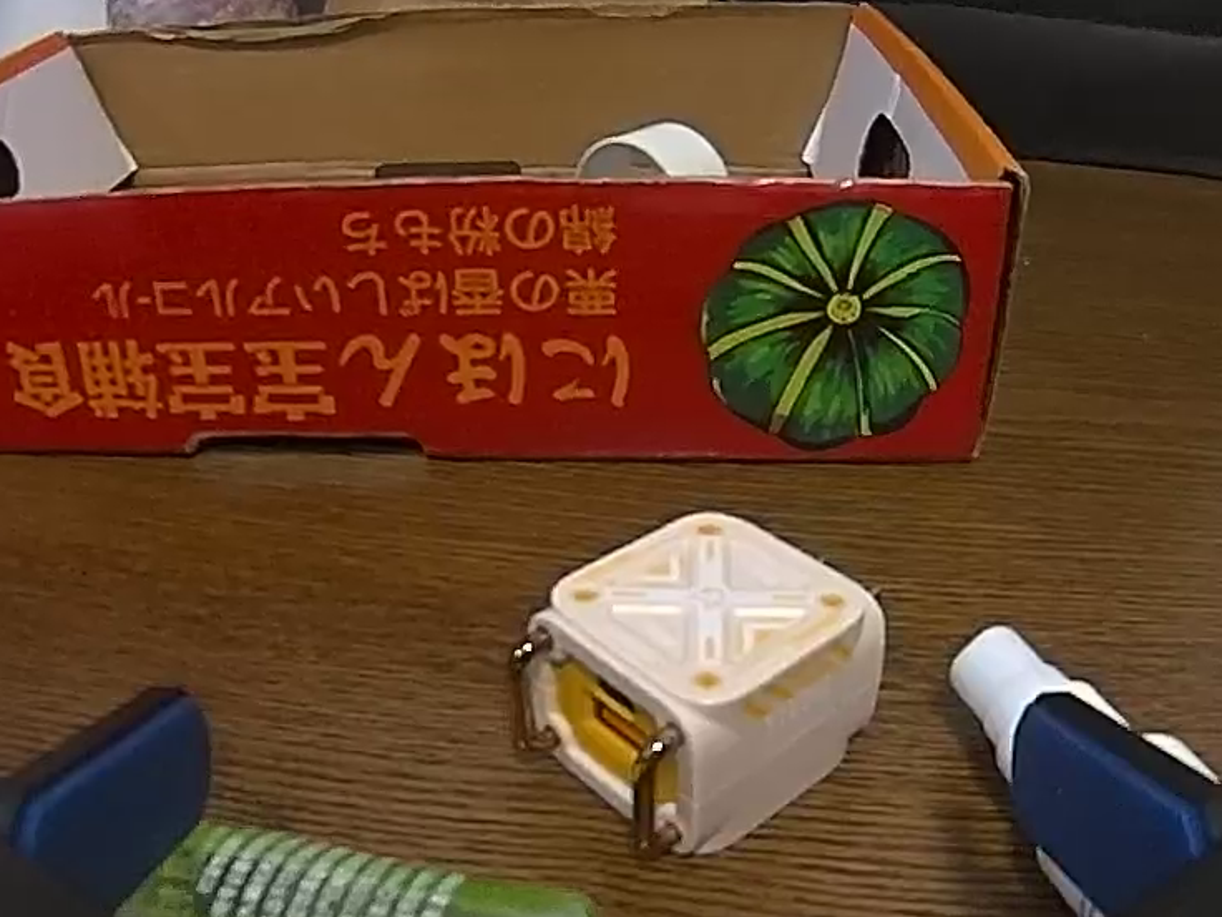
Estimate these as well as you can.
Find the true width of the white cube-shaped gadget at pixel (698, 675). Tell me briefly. 52 mm, roughly.
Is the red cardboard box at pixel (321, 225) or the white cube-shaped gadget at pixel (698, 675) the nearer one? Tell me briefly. Pretty sure it's the white cube-shaped gadget.
